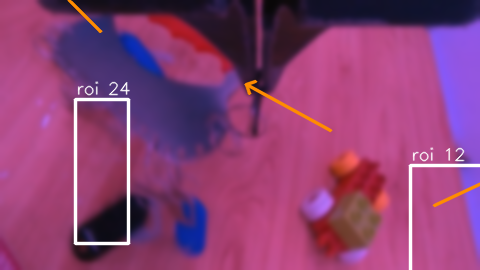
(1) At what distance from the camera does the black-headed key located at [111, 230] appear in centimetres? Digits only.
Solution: 18.3
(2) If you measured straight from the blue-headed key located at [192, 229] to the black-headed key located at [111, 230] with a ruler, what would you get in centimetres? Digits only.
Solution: 5.2
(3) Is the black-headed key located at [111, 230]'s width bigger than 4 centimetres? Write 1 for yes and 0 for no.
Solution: 0
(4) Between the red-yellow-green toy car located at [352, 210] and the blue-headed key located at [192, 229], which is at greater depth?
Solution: red-yellow-green toy car
